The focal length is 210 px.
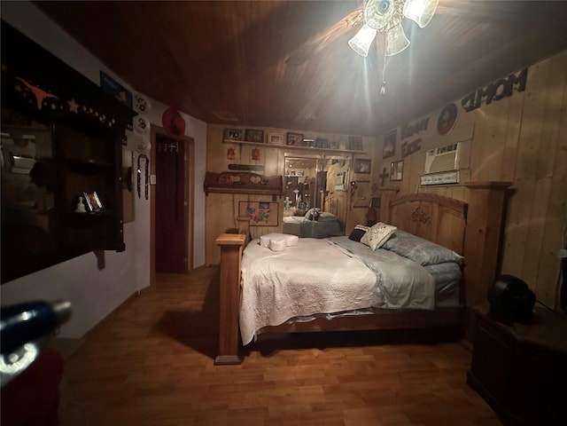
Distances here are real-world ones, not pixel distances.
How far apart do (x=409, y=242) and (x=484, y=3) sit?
1.77 meters

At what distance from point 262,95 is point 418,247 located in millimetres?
2225

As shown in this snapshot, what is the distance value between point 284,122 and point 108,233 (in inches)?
102

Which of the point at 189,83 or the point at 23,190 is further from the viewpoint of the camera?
the point at 189,83

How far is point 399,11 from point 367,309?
192 cm

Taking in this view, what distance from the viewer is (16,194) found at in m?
1.04

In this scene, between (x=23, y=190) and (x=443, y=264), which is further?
(x=443, y=264)

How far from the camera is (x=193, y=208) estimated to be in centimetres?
329

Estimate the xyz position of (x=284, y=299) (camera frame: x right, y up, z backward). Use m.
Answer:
(0.01, -0.65, -1.63)

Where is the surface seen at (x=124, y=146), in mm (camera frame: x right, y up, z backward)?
(-1576, 654, -2127)

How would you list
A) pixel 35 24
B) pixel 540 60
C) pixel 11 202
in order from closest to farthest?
pixel 11 202 < pixel 35 24 < pixel 540 60

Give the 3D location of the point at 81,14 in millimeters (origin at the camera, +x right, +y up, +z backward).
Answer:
(-1216, 1195, -1295)

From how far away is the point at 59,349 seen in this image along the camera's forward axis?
0.51m

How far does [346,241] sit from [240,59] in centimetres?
226

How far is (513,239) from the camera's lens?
1729 millimetres

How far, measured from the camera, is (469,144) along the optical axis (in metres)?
2.10

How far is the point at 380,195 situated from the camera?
352 cm

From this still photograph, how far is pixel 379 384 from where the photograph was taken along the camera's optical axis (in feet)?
4.76

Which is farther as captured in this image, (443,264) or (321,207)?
(321,207)

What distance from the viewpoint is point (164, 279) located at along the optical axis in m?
3.03

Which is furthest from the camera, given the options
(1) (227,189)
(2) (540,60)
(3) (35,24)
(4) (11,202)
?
(1) (227,189)

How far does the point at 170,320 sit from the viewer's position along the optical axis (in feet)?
6.81

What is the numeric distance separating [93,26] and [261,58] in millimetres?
1097
